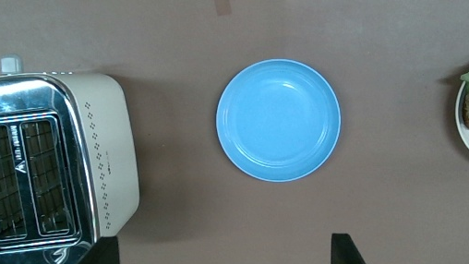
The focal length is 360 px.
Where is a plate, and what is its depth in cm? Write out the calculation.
Location: (279, 119)
Endpoints: (216, 120), (340, 120)
Size in pixels = 340 - 216 = 124 px
Real size ~ 19.9 cm
Depth = focal length * real size / size in pixels = 360 * 19.9 / 124 = 57.8 cm
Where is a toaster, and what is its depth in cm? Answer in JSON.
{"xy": [45, 147], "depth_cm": 44.1}
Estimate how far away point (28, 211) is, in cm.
42.5
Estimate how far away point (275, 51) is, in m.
0.58
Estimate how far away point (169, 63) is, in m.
0.59
